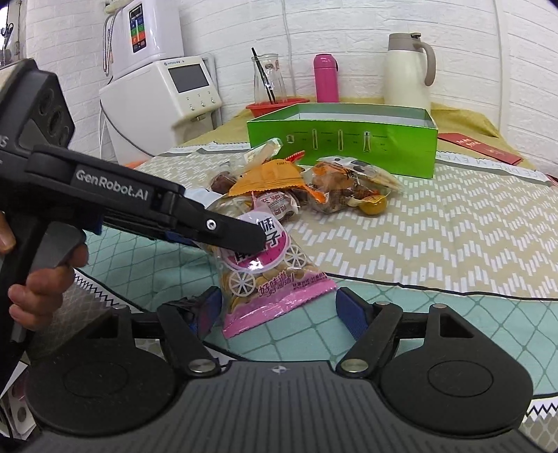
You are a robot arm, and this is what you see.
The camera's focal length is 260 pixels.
what is distance of the box at (345, 139) to the camera
Answer in centimetres.
=> 32.4
Give me the range from the camera to the white machine at (160, 101). Answer in centimetres.
=> 68.5
Is it the case that point (300, 20) is closer to the camera than point (333, 123)? (yes/no)
=> No
what's the real distance point (230, 6) to the box at (345, 139)
Answer in centimetres.
=> 76.3
